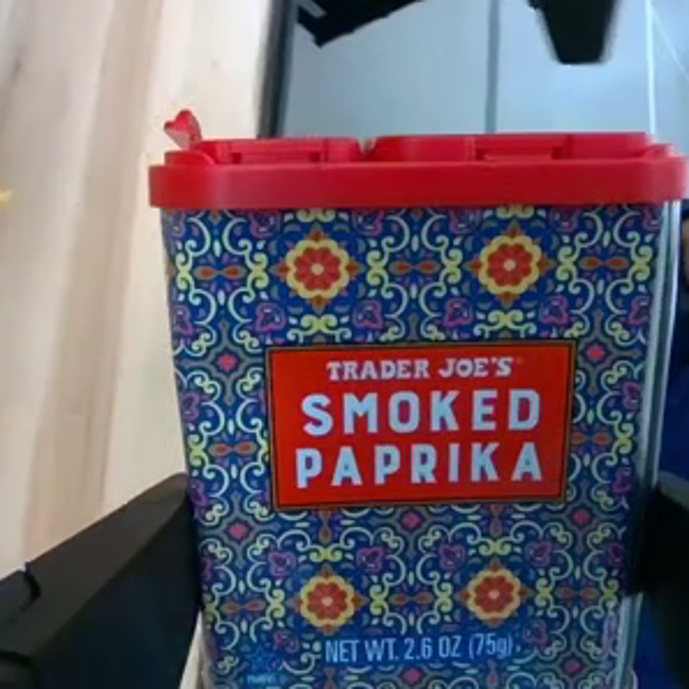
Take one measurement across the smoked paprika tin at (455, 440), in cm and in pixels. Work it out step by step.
Physical size ~ 5.8 cm
Edge pixels: (183, 431), (655, 448)
Size in pixels = sqrt((655 - 183)**2 + (448 - 431)**2) = 472 px
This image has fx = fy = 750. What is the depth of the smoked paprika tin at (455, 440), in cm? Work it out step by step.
Depth = focal length * physical size / size in pixels = 750 * 5.8 / 472 = 9.2 cm
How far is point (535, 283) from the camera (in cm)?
8.6
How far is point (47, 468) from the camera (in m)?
0.30
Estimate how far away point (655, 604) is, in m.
0.10
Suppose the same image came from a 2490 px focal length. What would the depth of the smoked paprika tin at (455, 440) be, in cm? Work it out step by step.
Depth = focal length * physical size / size in pixels = 2490 * 5.8 / 472 = 30.6 cm
